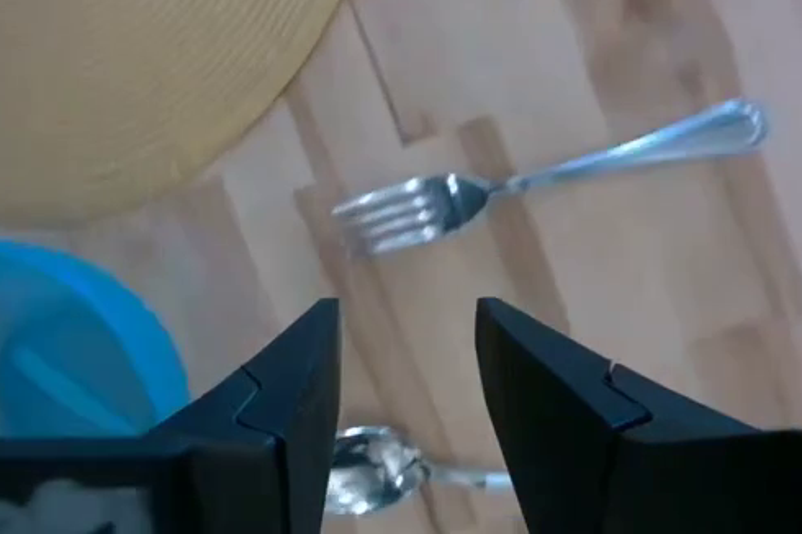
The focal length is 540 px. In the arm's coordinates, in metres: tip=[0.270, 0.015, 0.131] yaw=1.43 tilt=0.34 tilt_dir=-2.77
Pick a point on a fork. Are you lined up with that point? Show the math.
Fork: at (398, 217)
Where the gripper would land: (444, 255)
Gap right in the picture ≈ -0.022 m
Gap up in the picture ≈ 0.017 m
Picture right, in the arm's axes = (cos(yaw), sin(yaw)) = (cos(1.43), sin(1.43)) = (0.140, 0.990)
Picture up, in the arm's axes = (-sin(yaw), cos(yaw)) = (-0.990, 0.140)
Move = gap right · picture right + gap up · picture up = -0.022 · (0.140, 0.990) + 0.017 · (-0.990, 0.140) = (-0.020, -0.019) m
New position = tip + move = (0.270, 0.015) + (-0.020, -0.019) = (0.250, -0.004) m
Length of the move = √((-0.020)² + (-0.019)²) = 0.028 m
Lined up (within 0.02 m)? 0.028 ≥ 0.02, so no
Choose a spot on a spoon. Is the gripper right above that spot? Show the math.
Spoon: at (380, 467)
Where the gripper would land: (444, 255)
Gap right in the picture ≈ -0.028 m
Gap up in the picture ≈ -0.101 m
Picture right, in the arm's axes = (cos(yaw), sin(yaw)) = (cos(1.43), sin(1.43)) = (0.140, 0.990)
Picture up, in the arm's axes = (-sin(yaw), cos(yaw)) = (-0.990, 0.140)
Move = gap right · picture right + gap up · picture up = -0.028 · (0.140, 0.990) + (-0.101) · (-0.990, 0.140) = (0.096, -0.042) m
New position = tip + move = (0.270, 0.015) + (0.096, -0.042) = (0.366, -0.027) m
Length of the move = √(0.096² + (-0.042)²) = 0.105 m
Lined up (within 0.02 m)? 0.105 ≥ 0.02, so no
